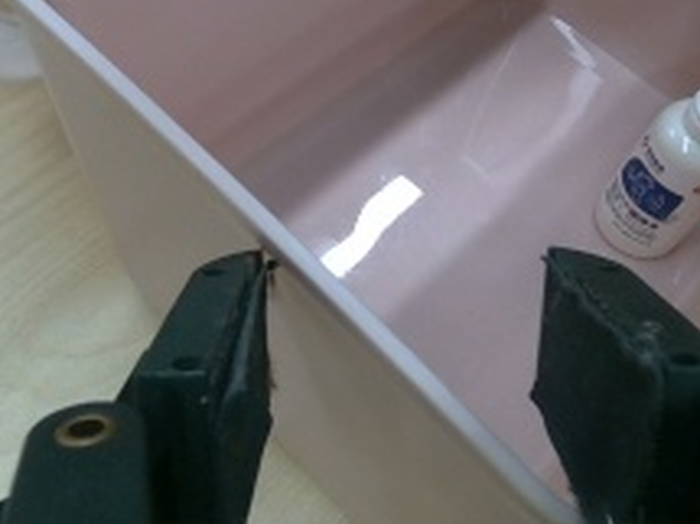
What's the distance from my viewpoint to the point at x=333, y=486, in cm?
18.3

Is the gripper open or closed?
Open

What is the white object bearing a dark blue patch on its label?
A small bottle

Would the point at x=99, y=63 be farther from the viewpoint than the small white dropper bottle at x=682, y=157? (Y/N)
N.

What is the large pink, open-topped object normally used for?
Holding or storing items

